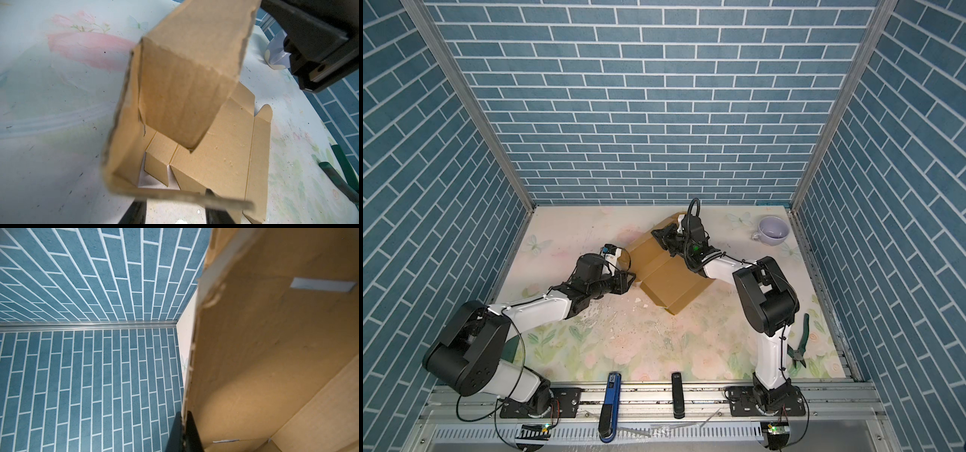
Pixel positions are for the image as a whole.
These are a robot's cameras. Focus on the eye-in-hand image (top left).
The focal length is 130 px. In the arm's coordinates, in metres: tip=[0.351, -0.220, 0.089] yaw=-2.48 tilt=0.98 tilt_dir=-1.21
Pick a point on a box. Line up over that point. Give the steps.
Box: at (223, 151)
Spot straight below the gripper: (147, 192)
Gap right in the picture ≈ 0.130 m
Gap up in the picture ≈ 0.057 m
Picture right, in the arm's axes = (cos(yaw), sin(yaw)) = (cos(-2.48), sin(-2.48)) = (-0.789, -0.614)
Picture up, in the arm's axes = (-sin(yaw), cos(yaw)) = (0.614, -0.789)
Move = gap right × picture right + gap up × picture up = 0.130 × (-0.789, -0.614) + 0.057 × (0.614, -0.789) = (-0.068, -0.125) m
New position = tip + move = (0.351, -0.220) + (-0.068, -0.125) = (0.283, -0.345) m
Distance to move = √((-0.068)² + (-0.125)²) = 0.142 m
Lined up before moving (within 0.02 m)? 0.142 ≥ 0.02, so no
